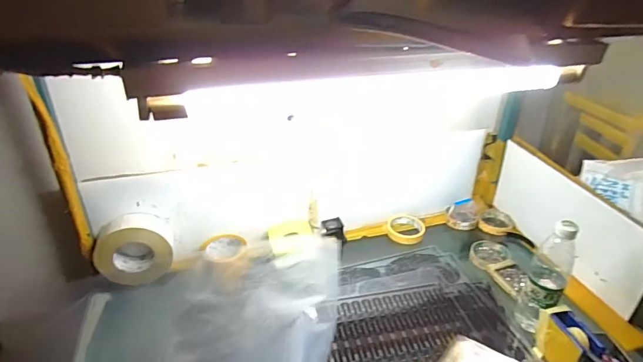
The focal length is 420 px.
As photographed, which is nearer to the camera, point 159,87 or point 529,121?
point 159,87

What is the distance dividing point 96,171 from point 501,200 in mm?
995

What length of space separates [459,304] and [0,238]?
99.4 centimetres

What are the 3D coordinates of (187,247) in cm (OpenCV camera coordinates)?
(-29.5, 14.6, 91.6)

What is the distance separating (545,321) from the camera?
0.724 metres

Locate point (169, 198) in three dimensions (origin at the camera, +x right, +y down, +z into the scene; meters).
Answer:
(-0.325, 0.037, 0.888)

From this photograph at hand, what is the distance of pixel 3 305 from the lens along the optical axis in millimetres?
948

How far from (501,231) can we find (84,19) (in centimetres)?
99.2

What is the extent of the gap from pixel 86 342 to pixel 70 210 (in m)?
0.249

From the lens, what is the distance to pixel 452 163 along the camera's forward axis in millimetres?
1099

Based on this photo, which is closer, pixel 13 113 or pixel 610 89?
pixel 13 113

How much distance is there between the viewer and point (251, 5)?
18.32 inches

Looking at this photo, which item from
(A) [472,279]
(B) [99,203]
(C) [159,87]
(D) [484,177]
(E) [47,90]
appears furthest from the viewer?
(D) [484,177]

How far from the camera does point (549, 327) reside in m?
0.712

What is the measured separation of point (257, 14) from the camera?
0.471 metres

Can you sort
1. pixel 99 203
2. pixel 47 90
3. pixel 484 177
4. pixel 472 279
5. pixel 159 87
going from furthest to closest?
pixel 484 177 > pixel 472 279 > pixel 99 203 > pixel 47 90 > pixel 159 87

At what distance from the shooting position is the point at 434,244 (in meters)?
1.026

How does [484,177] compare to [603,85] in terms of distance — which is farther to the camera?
[484,177]

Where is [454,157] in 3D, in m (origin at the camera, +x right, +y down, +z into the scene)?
(0.352, -0.061, 1.097)

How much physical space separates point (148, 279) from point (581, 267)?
36.53 inches

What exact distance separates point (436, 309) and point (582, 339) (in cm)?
25.1

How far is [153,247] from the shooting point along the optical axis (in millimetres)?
876

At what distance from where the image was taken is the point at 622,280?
0.807 m
